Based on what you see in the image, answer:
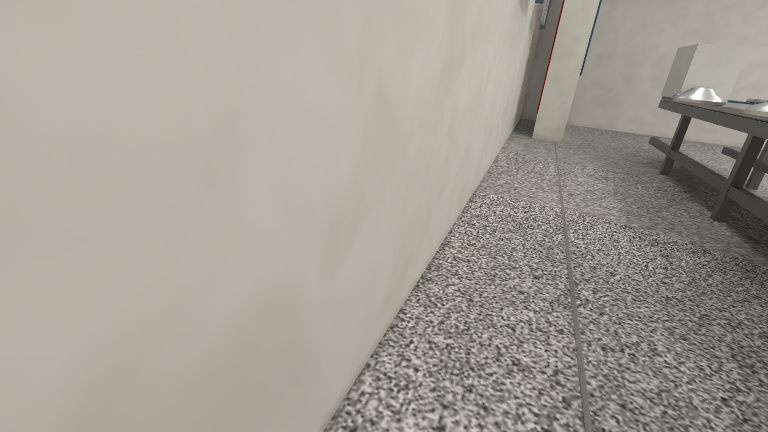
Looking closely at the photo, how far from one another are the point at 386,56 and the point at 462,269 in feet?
4.276

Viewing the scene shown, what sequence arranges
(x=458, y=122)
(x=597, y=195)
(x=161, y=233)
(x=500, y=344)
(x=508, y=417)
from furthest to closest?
(x=597, y=195), (x=458, y=122), (x=500, y=344), (x=508, y=417), (x=161, y=233)

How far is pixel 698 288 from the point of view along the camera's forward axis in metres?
1.951

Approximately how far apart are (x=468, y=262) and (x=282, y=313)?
1.460m

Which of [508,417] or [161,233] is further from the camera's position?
[508,417]

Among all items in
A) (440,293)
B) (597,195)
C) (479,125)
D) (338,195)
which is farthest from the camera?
(597,195)

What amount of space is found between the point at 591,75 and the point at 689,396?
810.4 cm

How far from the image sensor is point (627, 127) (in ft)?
25.644

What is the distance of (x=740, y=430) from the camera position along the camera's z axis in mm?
1152

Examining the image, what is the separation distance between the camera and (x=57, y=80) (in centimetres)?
29.3

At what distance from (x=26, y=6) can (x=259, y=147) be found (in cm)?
27.9

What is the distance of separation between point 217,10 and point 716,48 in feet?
17.001

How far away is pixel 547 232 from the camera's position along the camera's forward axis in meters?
2.473

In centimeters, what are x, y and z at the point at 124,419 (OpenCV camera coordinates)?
(-29.4, 23.0, 42.1)

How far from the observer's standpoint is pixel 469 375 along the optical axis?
4.146 ft

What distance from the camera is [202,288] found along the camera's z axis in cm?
48.7

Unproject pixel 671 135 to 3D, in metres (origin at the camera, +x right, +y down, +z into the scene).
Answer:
(5.866, -1.642, 7.575)

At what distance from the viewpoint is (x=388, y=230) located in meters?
1.177

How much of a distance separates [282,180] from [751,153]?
3639mm

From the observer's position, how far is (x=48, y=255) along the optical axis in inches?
12.37

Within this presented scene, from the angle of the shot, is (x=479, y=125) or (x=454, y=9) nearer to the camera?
(x=454, y=9)

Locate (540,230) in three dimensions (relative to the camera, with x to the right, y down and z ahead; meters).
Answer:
(1.051, 0.097, 2.494)

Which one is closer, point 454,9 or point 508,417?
point 508,417
